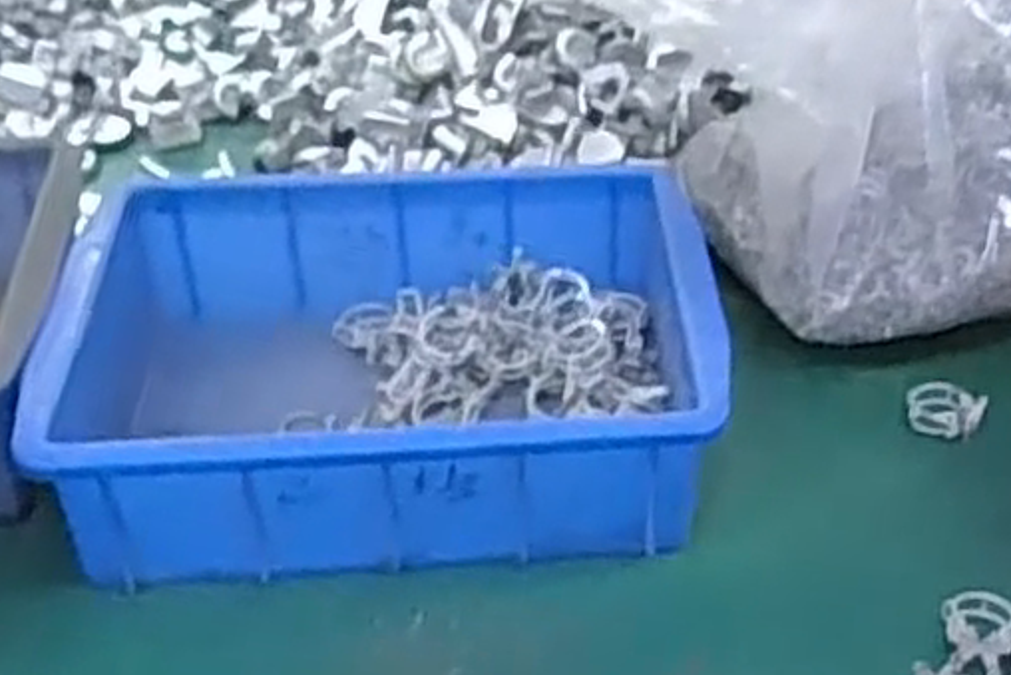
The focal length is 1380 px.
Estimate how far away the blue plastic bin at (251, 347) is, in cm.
54.8
